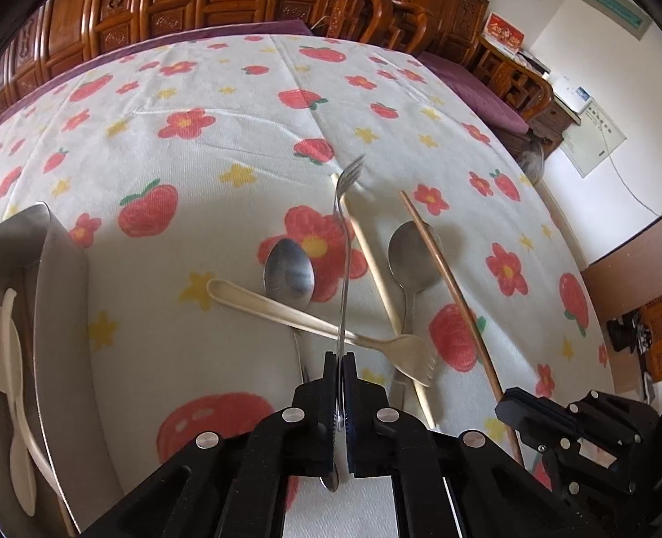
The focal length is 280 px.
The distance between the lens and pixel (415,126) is 29.4cm.
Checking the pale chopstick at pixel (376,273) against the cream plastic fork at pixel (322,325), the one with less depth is the cream plastic fork.
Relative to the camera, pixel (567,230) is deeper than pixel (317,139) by 95.0cm.
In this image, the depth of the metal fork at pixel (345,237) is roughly 19.1cm.
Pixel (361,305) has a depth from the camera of 17.1cm.
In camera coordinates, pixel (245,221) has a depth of 17.8cm.
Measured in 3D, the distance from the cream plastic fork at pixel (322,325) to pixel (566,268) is 33.1cm.
